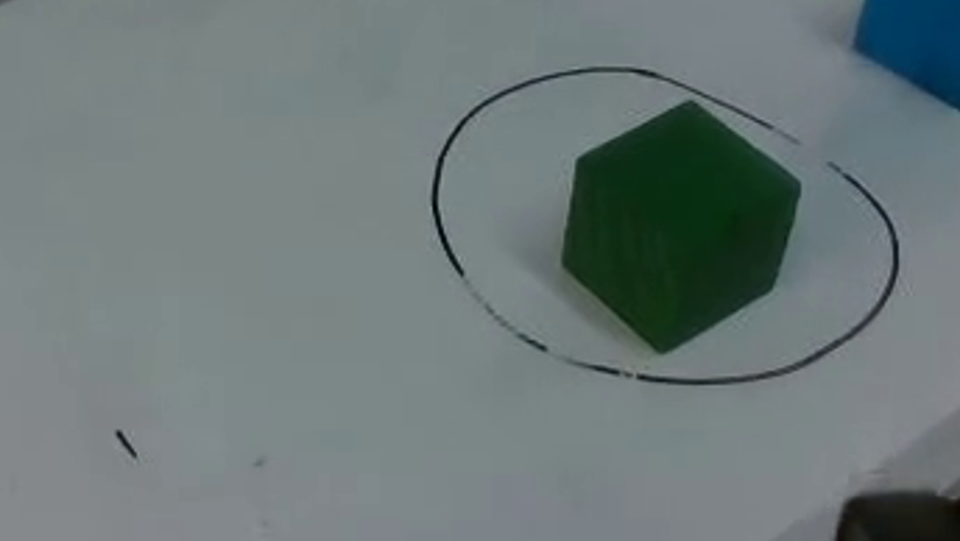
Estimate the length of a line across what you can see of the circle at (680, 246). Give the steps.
True size ≈ 15.2 cm
Endpoints: (444, 145), (865, 325)
Size in the image = √((865 - 444)² + (325 - 145)²) = 458 px
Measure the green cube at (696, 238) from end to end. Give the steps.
True size ≈ 7.1 cm
Endpoints: (597, 148), (760, 296)
Size in the image = √((760 - 597)² + (296 - 148)²) = 220 px
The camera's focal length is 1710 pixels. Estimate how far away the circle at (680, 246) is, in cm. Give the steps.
Depth = focal length × true size / size in the image = 1710 × 15.2 / 458 = 56.8 cm
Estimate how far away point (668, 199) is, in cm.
50.6
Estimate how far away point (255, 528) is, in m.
0.484
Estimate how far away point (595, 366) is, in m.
0.524
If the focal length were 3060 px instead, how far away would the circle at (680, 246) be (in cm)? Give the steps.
Depth = focal length × true size / size in the image = 3060 × 15.2 / 458 = 101.6 cm
